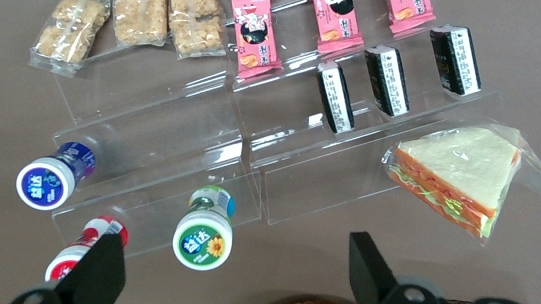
If I'm looking into the lens and want the blue-lidded canister moved next to the sandwich, do I move it to my right or left?

left

If this photo were cut into a left photo and a right photo, which one, left or right, would the blue-lidded canister mostly be missing from?

right

If the sandwich were slid right in the camera's view with the gripper held still, would the two get closer?

no

